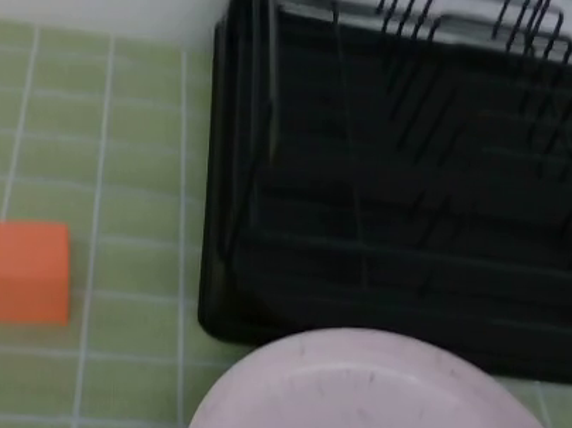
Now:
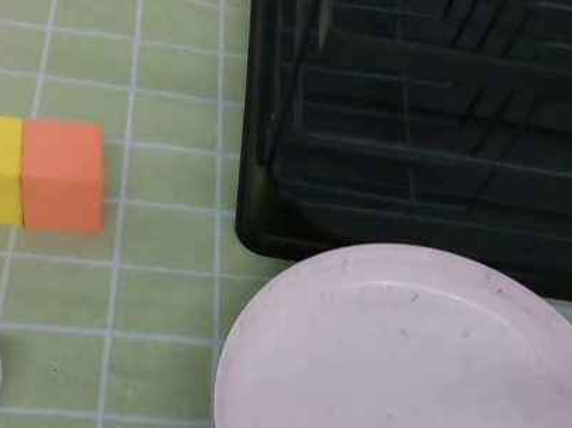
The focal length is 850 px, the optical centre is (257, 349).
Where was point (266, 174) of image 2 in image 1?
[226, 268]
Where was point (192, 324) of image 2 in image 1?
[157, 410]
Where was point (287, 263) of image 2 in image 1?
[248, 349]
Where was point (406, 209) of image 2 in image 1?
[358, 296]
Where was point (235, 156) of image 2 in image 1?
[197, 249]
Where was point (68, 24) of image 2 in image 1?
[37, 129]
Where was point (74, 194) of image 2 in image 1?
[41, 288]
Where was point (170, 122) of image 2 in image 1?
[134, 218]
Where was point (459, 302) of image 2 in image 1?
[413, 383]
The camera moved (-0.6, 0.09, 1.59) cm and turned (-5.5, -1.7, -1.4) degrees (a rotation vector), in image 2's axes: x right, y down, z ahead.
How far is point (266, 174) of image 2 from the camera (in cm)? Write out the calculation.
Match in image 1: (226, 268)
Lens distortion: small
Corrected for the turn = (226, 268) rotated by (5.5, 1.7, 1.4) degrees = (254, 184)
Shift in x = 254 - 266 = -12 px
Pixels from centre = 254 - 257 = -3 px
Depth = (focal length · move right - pixels from centre · move ahead) / shift = (850 · (-0.6) - (-3) · 1.59) / (-12) = (-510 - (-4.77)) / (-12) = -505.23 / (-12) = 42.1 cm
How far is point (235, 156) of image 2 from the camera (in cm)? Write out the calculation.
Match in image 1: (197, 249)
Lens distortion: small
Corrected for the turn = (197, 249) rotated by (5.5, 1.7, 1.4) degrees = (225, 164)
Shift in x = 225 - 235 = -10 px
Pixels from centre = 225 - 257 = -32 px
Depth = (focal length · move right - pixels from centre · move ahead) / shift = (850 · (-0.6) - (-32) · 1.59) / (-10) = (-510 - (-50.88)) / (-10) = -459.12 / (-10) = 45.9 cm
